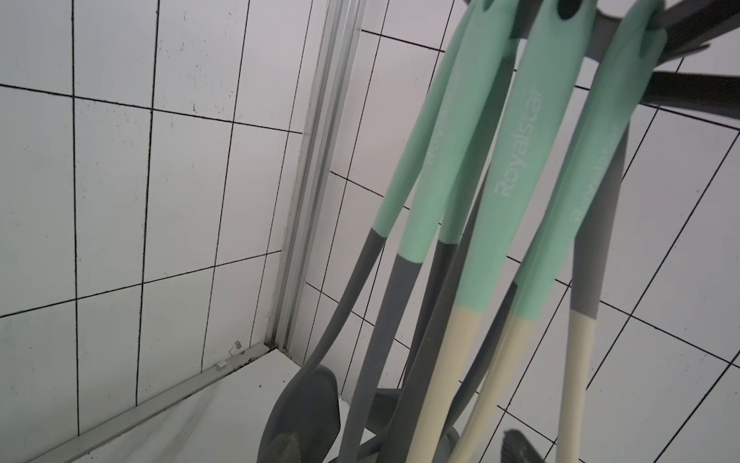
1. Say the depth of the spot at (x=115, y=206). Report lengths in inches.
Approximately 13 in.
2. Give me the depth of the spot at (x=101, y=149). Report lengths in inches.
12 in from the camera.
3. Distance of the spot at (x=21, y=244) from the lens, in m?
About 0.28 m from the camera.
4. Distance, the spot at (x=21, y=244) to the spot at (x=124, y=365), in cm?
Approximately 17 cm.
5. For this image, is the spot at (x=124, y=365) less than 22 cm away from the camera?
No
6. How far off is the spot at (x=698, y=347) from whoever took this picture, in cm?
It's 29 cm away.
